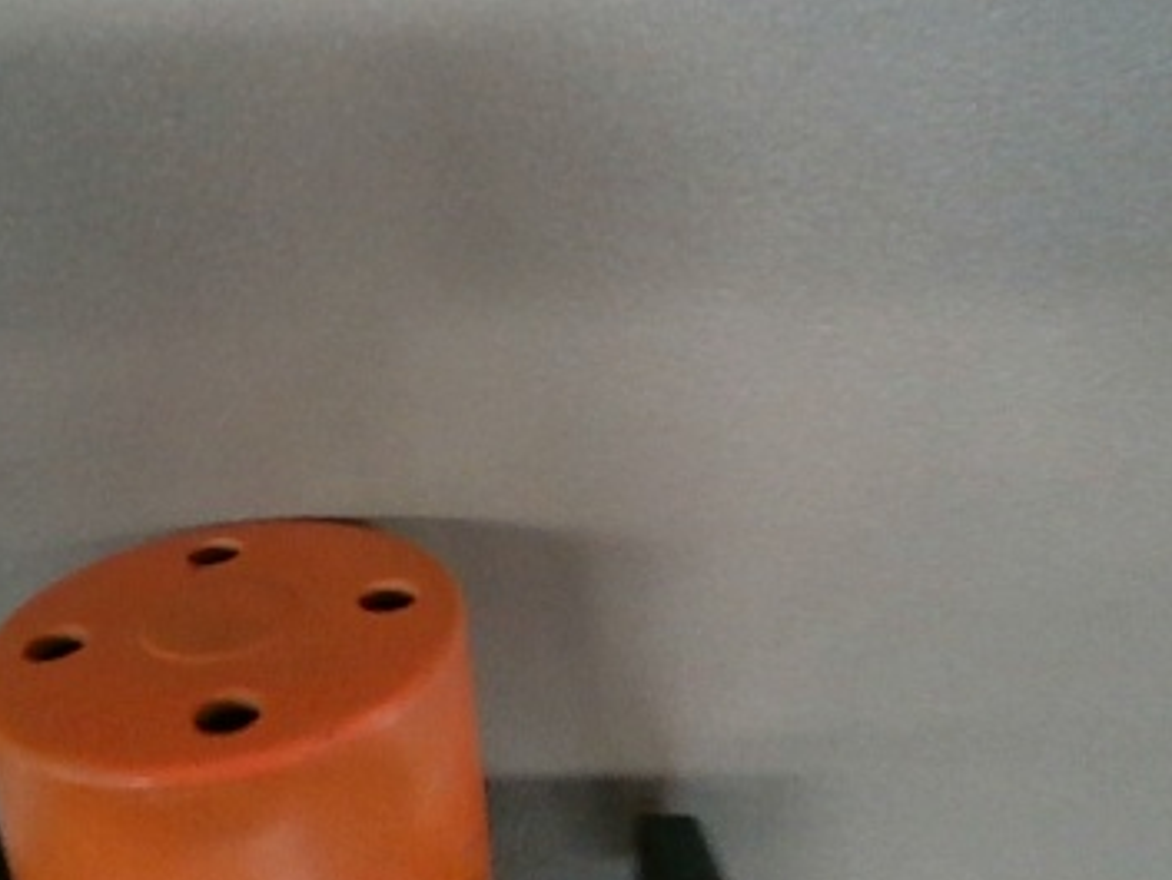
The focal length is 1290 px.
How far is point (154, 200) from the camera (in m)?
0.127
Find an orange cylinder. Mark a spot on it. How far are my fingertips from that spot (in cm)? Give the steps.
Where the fingertips would meet: at (338, 869), depth ≈ 16.4 cm
Orange cylinder: at (227, 718), depth ≈ 10.9 cm
Forward = object depth - fingertip depth = 10.9 - 16.4 = -5.5 cm
Right of the fingertips ≈ -0.6 cm
Down from the fingertips ≈ -3.4 cm
Straight-line distance = √(forward² + right² + down²) = √((-5.5)² + (-0.6)² + (-3.4)²) = 6.5 cm
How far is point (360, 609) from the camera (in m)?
0.120
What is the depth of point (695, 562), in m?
0.140
